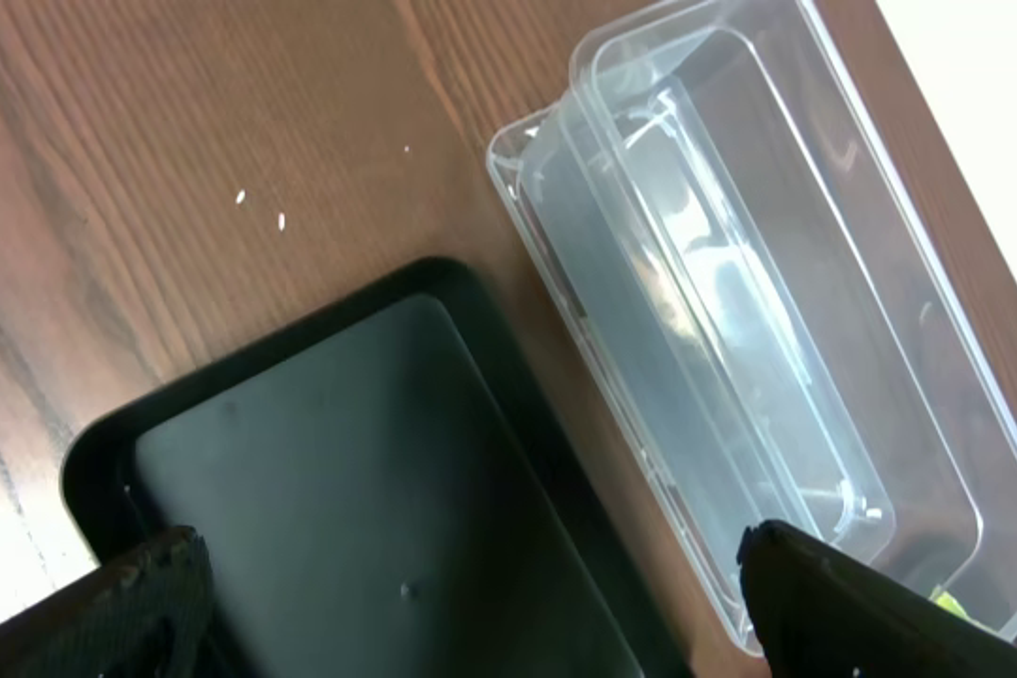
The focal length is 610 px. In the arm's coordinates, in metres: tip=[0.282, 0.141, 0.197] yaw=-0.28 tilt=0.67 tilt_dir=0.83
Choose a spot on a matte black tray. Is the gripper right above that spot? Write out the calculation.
Matte black tray: pixel (356, 452)
Going straight down, the gripper lands at: (325, 466)
Offset right in the image: about 0.015 m
Offset up in the image: about 0.005 m
Image right, in the arm's axes = (cos(yaw), sin(yaw)) = (cos(-0.28), sin(-0.28)) = (0.961, -0.276)
Image up, in the arm's axes = (-sin(yaw), cos(yaw)) = (0.276, 0.961)
Move = offset right * image right + offset up * image up = 0.015 * (0.961, -0.276) + 0.005 * (0.276, 0.961) = (0.016, 0.001) m
Target = tip + move = (0.282, 0.141) + (0.016, 0.001) = (0.298, 0.142) m
Distance to move = sqrt(0.016^2 + 0.001^2) = 0.016 m
Lined up (within 0.02 m)? 0.016 < 0.02, so yes
